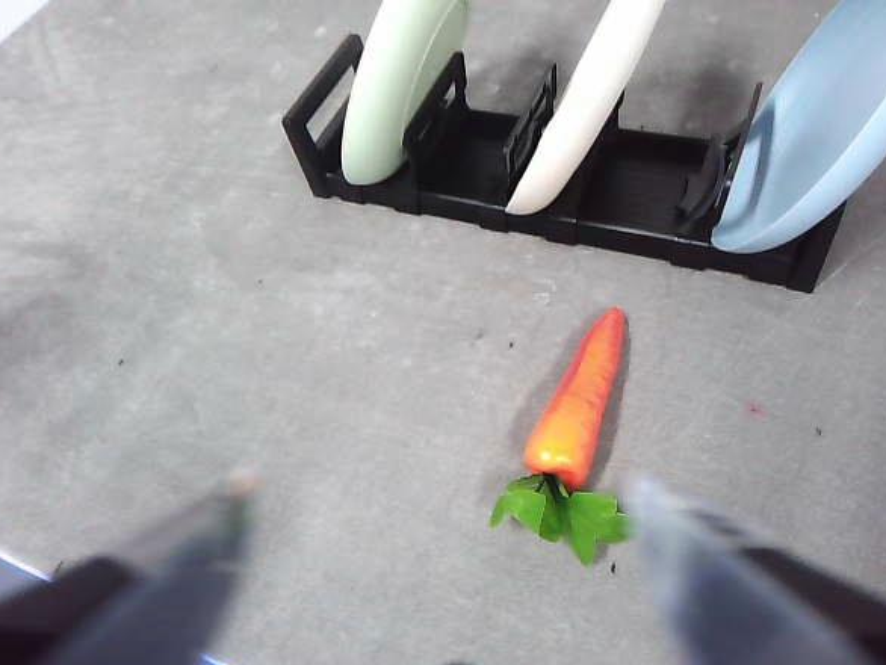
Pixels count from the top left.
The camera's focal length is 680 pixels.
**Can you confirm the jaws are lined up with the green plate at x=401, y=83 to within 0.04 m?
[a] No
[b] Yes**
[a]

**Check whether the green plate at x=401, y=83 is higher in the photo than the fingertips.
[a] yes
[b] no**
[a]

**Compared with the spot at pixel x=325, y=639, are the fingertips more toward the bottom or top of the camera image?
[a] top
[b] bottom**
[a]

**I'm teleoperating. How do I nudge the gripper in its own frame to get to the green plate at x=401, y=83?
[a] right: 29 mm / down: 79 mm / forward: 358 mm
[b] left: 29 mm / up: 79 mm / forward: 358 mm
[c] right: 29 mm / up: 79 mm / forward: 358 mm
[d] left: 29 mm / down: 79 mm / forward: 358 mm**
[b]

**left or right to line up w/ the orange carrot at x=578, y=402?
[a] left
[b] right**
[b]

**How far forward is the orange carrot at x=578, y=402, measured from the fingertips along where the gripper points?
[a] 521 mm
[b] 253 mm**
[b]

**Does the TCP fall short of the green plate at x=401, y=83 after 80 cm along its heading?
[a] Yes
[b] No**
[b]

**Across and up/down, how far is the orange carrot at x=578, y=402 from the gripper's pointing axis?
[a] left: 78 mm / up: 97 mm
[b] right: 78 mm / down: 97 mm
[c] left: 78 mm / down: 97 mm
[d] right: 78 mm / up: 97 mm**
[b]

